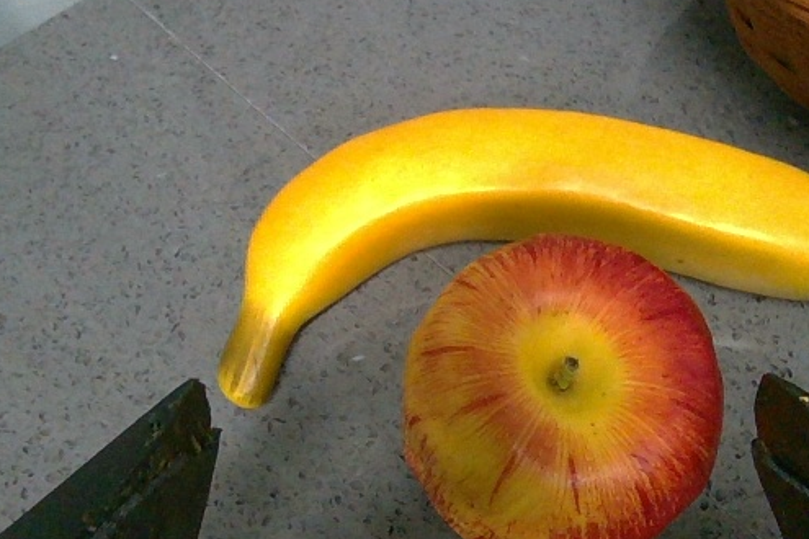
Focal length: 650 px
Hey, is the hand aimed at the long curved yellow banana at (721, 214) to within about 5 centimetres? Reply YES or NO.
NO
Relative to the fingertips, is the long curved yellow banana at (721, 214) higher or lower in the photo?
higher
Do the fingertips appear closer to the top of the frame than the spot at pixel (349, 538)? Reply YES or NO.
YES
